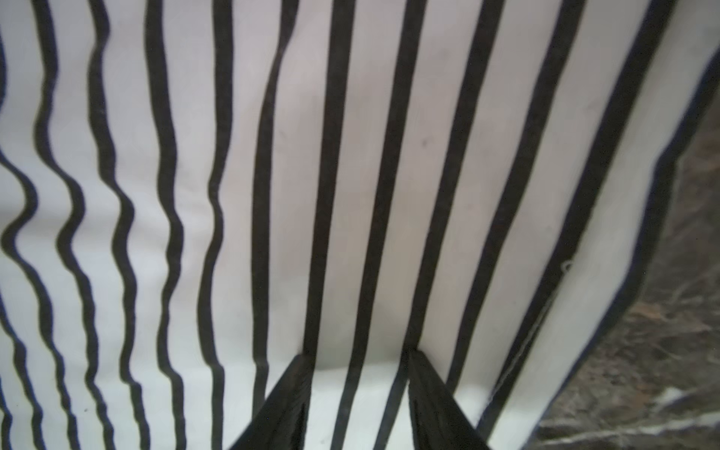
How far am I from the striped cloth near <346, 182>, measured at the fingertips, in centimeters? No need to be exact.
6

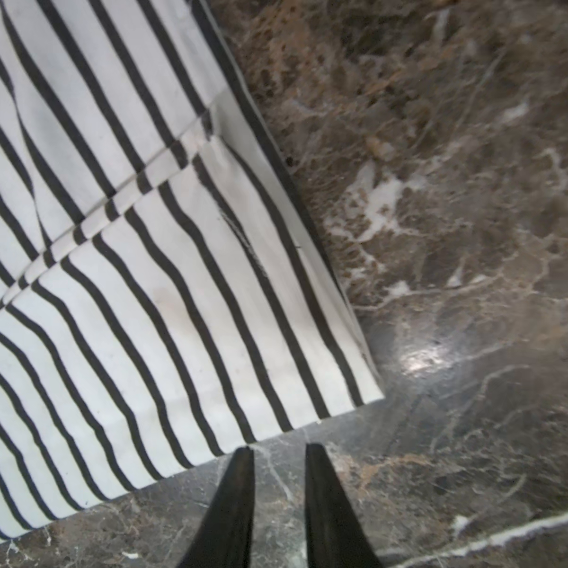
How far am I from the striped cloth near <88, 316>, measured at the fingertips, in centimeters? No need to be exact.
12

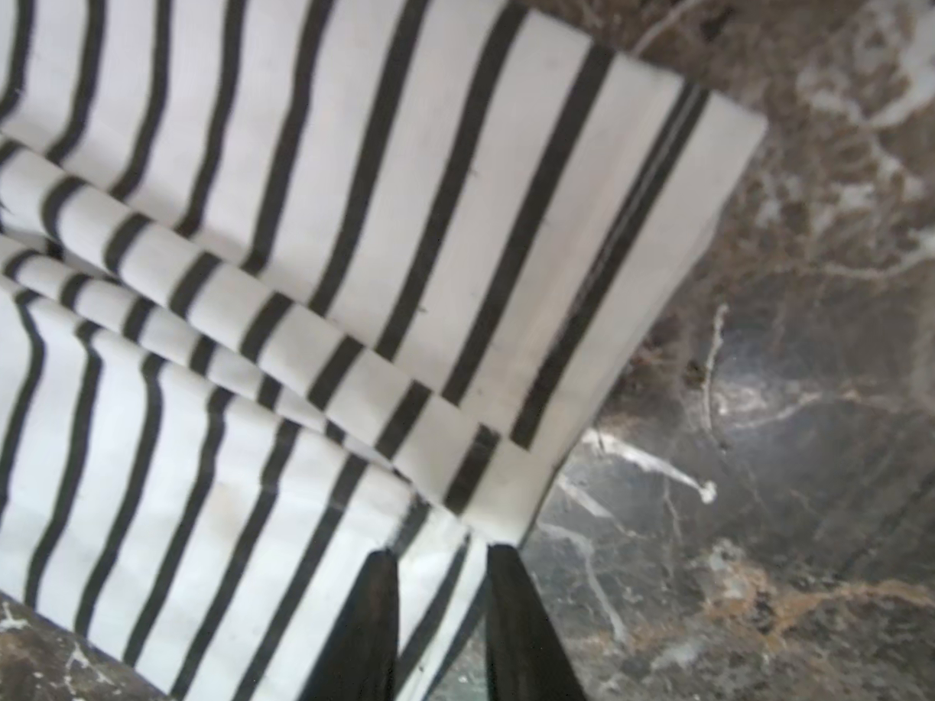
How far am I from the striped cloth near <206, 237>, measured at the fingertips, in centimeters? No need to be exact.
9

